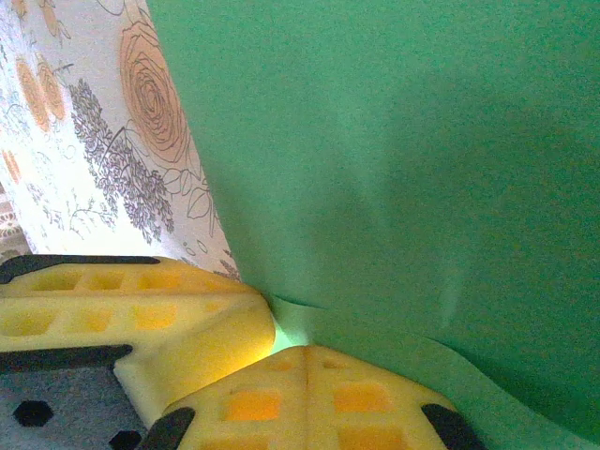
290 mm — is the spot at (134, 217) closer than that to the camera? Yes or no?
Yes.
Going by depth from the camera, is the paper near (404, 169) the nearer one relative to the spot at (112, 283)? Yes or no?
Yes.
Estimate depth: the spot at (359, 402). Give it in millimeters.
Around 71 mm.
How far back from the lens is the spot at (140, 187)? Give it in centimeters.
Around 13.7 cm.
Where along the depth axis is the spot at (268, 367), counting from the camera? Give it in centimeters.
Around 7.8 cm.
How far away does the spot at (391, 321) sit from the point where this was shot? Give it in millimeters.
Around 70 mm.
